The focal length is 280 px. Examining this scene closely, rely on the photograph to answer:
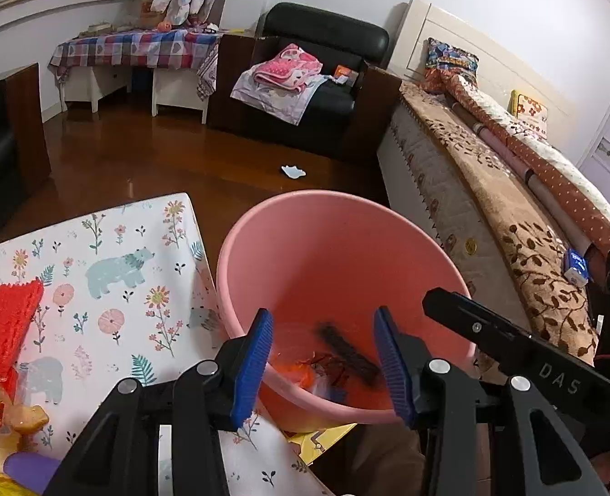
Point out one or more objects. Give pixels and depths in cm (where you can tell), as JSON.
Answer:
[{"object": "red sponge-like block", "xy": [7, 328]}, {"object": "pink bucket", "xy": [341, 255], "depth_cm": 32.8}, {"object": "floral-and-bear cloth", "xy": [114, 282], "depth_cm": 19.1}, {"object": "dark comb-like strip", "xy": [348, 353], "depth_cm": 36.7}]

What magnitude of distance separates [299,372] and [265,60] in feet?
5.041

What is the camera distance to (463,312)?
0.128 m

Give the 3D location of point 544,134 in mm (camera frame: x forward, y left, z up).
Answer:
(1378, -1743, 840)

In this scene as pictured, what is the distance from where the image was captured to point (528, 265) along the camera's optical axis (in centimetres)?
37.0

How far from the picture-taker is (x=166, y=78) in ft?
4.023

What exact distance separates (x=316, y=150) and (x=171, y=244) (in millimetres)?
1289

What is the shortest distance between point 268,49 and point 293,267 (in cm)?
144.5

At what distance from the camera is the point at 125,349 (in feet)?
0.529

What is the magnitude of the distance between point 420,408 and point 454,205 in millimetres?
687

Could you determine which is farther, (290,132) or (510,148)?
(290,132)

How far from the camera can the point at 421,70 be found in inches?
58.03

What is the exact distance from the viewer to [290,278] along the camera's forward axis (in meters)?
0.343

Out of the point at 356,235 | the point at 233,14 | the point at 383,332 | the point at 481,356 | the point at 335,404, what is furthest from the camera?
the point at 233,14

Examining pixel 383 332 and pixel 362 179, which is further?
pixel 362 179

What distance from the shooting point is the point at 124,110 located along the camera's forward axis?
140.4 centimetres

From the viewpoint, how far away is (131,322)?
0.177 m

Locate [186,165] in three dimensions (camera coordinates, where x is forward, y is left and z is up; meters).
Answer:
(1.139, 0.532, 0.362)
